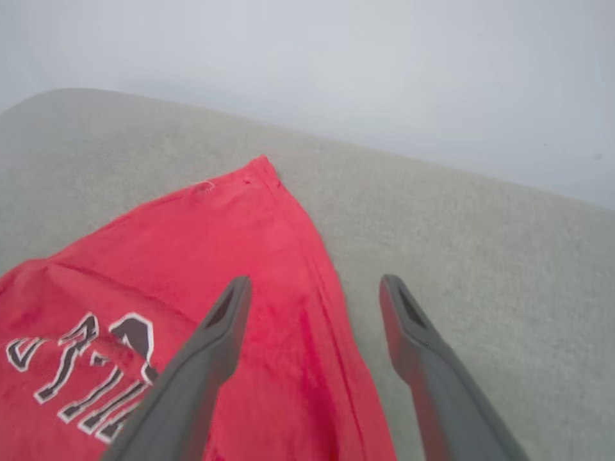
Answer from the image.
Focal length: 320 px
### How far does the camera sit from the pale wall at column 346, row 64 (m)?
0.434m, roughly.

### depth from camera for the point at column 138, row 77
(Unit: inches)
I'd say 24.8in.

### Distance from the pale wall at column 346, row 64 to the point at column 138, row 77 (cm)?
My estimate is 44.9cm.

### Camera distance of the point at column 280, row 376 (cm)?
Depth: 21.3cm.

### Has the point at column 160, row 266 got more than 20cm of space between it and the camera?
Yes.

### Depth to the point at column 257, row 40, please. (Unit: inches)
Close to 18.3in.

